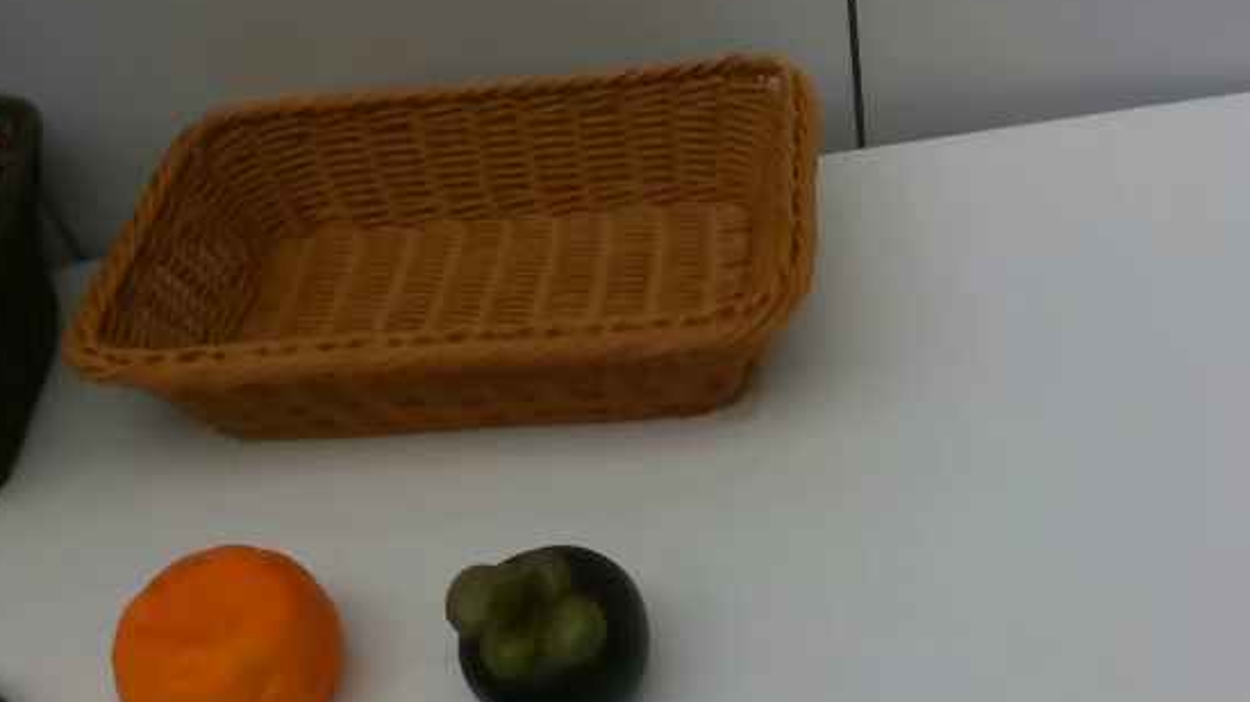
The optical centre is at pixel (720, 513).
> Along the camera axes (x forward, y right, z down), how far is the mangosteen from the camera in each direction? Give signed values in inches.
(16.6, -2.0, 1.5)
